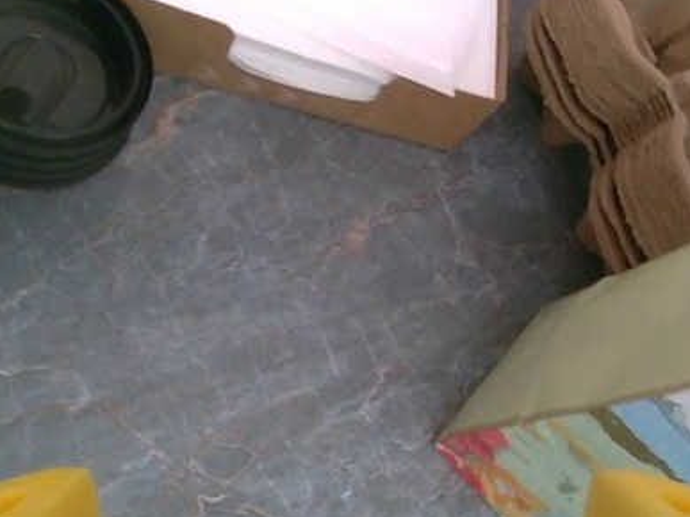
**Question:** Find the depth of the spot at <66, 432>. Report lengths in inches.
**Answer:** Looks like 11.3 inches.

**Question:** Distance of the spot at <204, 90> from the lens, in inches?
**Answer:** Roughly 14.3 inches.

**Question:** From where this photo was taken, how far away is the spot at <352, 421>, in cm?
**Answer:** Looks like 33.8 centimeters.

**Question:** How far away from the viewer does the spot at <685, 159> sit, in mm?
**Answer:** It's about 337 millimeters away.

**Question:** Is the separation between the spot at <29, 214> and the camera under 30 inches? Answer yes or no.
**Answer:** Yes.

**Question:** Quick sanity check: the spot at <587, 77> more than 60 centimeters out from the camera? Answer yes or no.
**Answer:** No.

